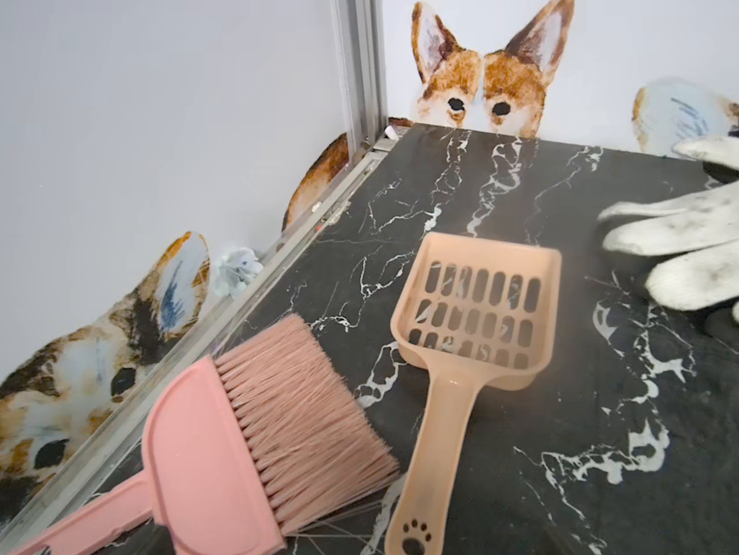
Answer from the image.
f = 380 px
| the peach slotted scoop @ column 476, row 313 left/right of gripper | right |
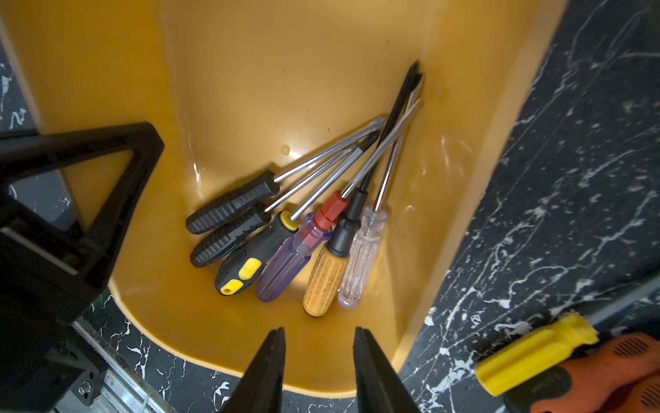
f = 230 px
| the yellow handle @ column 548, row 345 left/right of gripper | right |
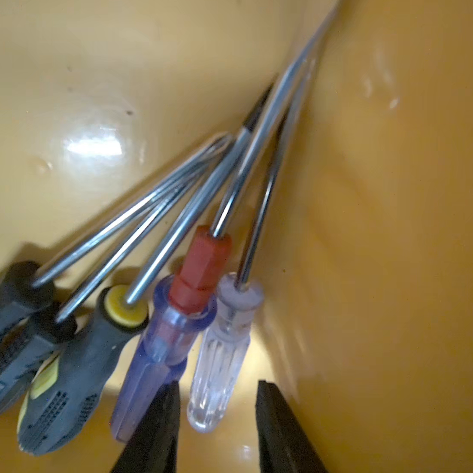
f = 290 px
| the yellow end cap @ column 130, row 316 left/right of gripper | left |
